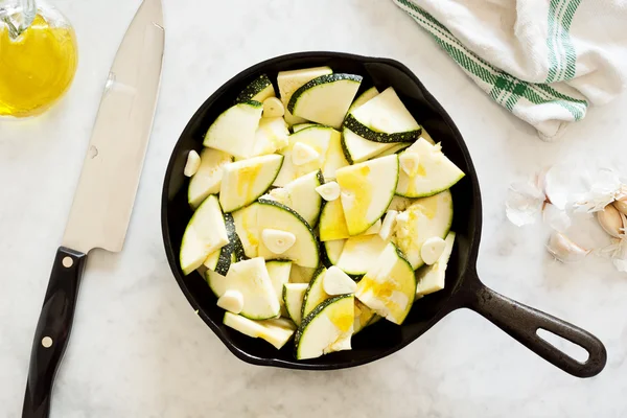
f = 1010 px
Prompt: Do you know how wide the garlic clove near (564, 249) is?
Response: about 2.1 cm

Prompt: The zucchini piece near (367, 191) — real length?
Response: about 7.4 cm

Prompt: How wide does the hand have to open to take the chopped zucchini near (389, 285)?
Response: about 4.5 cm

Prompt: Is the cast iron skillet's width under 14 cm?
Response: no

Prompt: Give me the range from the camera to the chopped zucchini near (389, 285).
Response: about 78.9 cm

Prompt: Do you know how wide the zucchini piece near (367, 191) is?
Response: about 4.6 cm

